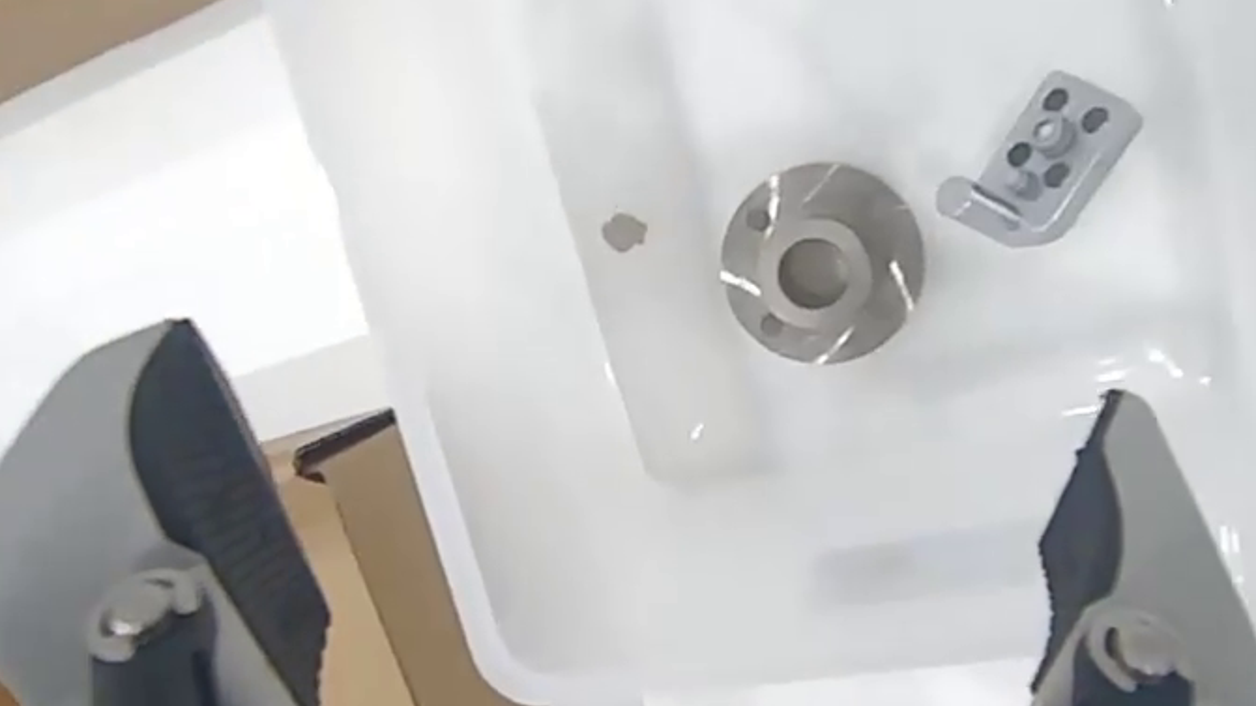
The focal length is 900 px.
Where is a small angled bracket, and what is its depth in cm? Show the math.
Position in the image: (1043, 156)
Edges: (983, 230), (1114, 94)
Size in the image = sqrt((1114 - 983)**2 + (230 - 94)**2) = 189 px
Physical size ~ 4.4 cm
Depth = focal length * physical size / size in the image = 900 * 4.4 / 189 = 21.0 cm
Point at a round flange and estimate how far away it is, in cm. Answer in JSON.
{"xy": [818, 264], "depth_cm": 24.3}
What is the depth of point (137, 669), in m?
0.08
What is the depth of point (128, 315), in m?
0.32
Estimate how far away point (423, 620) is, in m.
0.28
